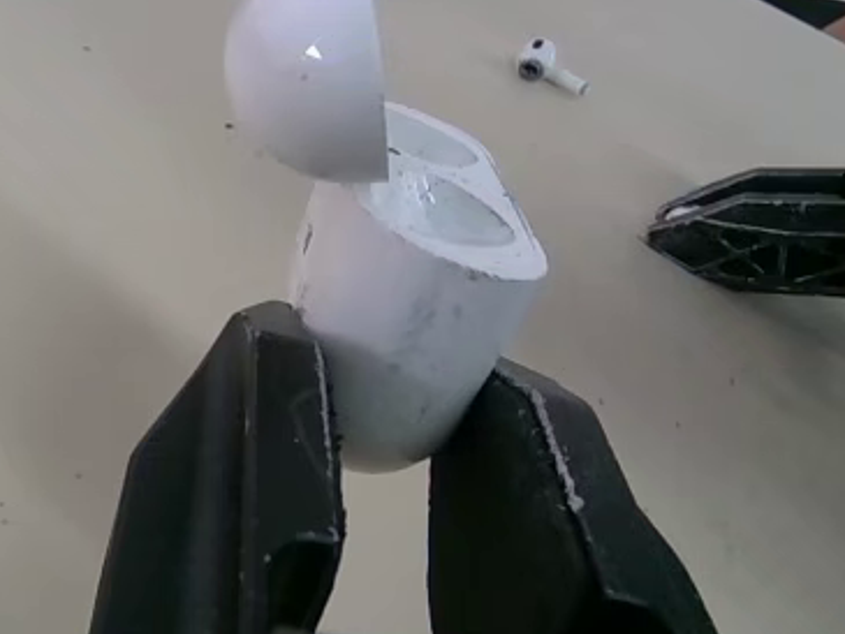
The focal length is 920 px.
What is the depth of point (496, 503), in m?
0.076
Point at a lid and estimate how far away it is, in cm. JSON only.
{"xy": [304, 63], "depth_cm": 7.0}
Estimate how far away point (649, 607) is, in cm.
6.3
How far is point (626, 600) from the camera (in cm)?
6.3
